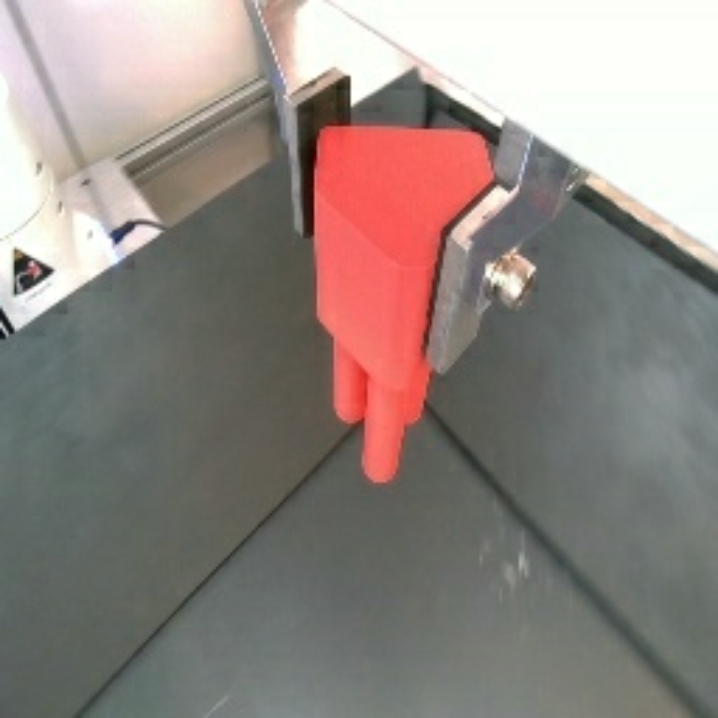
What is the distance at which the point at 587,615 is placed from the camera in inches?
14.67

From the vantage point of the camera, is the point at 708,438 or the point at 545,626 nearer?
the point at 708,438

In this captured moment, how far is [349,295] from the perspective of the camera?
13.7 centimetres

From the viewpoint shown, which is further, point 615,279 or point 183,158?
point 183,158

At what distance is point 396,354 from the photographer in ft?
0.44

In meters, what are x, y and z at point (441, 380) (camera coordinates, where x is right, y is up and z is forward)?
(0.094, -0.014, 0.452)

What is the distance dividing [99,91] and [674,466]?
86.5cm

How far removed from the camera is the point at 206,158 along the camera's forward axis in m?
0.81

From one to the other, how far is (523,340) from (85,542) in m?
0.39

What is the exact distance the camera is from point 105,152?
75.7 centimetres

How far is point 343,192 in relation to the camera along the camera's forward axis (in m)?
0.13

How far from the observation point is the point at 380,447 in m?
0.18

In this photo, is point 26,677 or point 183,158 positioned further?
point 183,158

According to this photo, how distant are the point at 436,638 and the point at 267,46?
355 mm

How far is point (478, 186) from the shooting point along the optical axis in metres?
0.13

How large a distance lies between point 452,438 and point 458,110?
0.26 meters

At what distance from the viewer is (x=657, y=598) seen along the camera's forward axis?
34.7 cm

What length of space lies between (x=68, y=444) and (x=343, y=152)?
299 millimetres

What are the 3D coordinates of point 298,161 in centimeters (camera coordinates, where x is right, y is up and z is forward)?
(-1.7, 5.0, 14.4)

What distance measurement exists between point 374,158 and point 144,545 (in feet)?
1.07

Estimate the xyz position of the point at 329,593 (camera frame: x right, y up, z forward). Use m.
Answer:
(-0.018, -0.153, 0.386)
